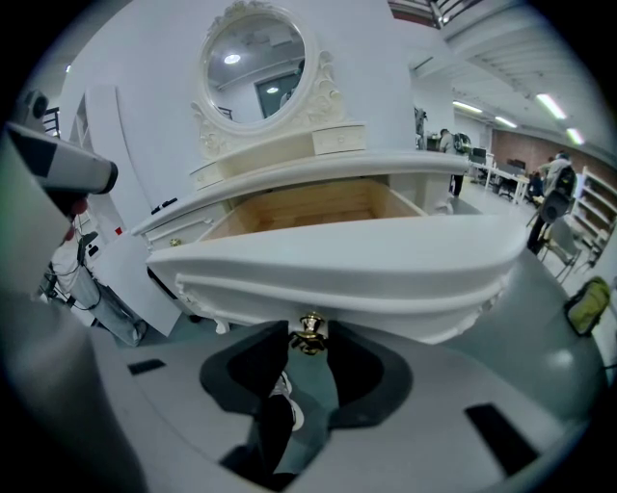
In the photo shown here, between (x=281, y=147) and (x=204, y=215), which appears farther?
(x=281, y=147)

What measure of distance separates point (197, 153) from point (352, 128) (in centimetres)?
71.2

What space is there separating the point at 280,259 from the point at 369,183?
0.868 feet

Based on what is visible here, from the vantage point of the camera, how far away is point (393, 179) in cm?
23.4

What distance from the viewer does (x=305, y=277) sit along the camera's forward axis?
85 mm

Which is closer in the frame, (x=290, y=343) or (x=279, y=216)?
(x=290, y=343)

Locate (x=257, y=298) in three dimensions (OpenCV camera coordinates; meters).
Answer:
(-0.040, 0.038, 0.103)

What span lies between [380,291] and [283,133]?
0.637 meters

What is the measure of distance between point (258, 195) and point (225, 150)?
455mm

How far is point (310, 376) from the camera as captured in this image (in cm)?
53.1

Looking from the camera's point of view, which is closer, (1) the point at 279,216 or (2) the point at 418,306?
(2) the point at 418,306

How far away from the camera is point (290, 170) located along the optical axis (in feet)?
0.668

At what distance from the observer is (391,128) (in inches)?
17.98

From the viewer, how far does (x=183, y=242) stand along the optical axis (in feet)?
1.089

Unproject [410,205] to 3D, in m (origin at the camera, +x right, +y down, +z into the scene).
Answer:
(0.125, -0.054, 0.159)

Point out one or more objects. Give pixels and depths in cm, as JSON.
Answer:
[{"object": "small brass knob", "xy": [309, 333], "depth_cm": 9.6}]

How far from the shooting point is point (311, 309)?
0.097 meters

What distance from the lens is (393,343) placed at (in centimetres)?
6.2
